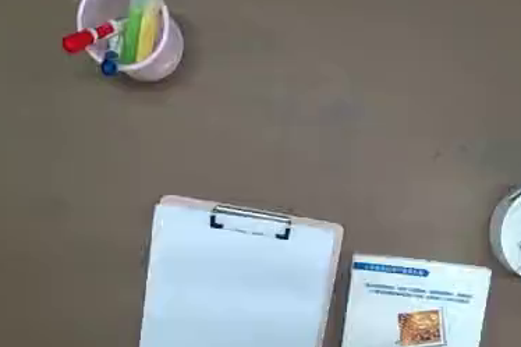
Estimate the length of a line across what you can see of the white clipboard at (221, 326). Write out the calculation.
True size ≈ 21.9 cm
Edges: (144, 314), (320, 343)
Size in pixels = √((320 − 144)² + (343 − 314)²) = 178 px
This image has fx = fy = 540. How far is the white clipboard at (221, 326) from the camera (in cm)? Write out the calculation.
Depth = focal length × true size ÷ size in pixels = 540 × 21.9 ÷ 178 = 66.4 cm
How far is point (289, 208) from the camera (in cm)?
65.2
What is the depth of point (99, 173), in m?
0.639
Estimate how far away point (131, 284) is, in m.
0.658
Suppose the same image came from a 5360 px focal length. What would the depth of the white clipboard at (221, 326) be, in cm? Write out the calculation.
Depth = focal length × true size ÷ size in pixels = 5360 × 21.9 ÷ 178 = 659.5 cm
